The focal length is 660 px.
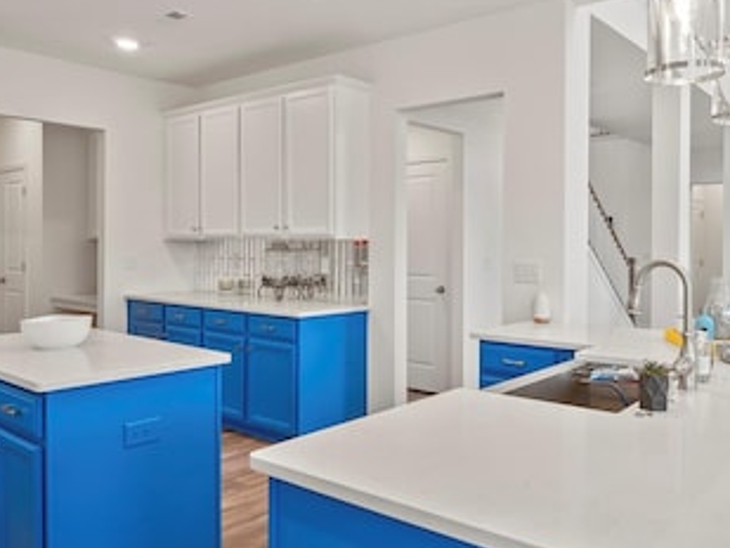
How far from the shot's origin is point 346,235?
4594 mm

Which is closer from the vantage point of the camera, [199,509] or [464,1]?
[199,509]

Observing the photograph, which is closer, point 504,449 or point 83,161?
point 504,449

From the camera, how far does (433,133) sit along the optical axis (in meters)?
5.43

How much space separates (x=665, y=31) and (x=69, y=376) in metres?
2.04

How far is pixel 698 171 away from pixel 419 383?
269 inches

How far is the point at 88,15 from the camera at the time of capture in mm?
4181

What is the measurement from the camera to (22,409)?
2.34 meters

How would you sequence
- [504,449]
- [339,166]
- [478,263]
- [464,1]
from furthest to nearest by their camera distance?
[478,263], [339,166], [464,1], [504,449]

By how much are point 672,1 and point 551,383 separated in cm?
126

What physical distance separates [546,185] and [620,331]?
0.94 m

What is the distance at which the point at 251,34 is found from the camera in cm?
448

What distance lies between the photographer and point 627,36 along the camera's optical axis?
433 cm

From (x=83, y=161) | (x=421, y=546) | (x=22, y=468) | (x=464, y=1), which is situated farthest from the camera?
(x=83, y=161)

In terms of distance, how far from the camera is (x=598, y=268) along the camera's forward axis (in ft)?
20.0

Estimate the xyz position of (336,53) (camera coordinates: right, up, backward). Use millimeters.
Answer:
(-180, 1617, -4823)

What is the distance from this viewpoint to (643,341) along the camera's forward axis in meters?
2.83

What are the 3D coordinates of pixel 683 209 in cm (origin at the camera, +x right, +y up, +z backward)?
(229, 47, -445)

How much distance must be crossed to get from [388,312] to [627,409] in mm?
2880

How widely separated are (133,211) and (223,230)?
911 mm

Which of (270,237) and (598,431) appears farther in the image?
(270,237)

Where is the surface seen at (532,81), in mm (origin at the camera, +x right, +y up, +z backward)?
(981, 1121, -3687)

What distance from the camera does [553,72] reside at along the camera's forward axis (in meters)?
3.58
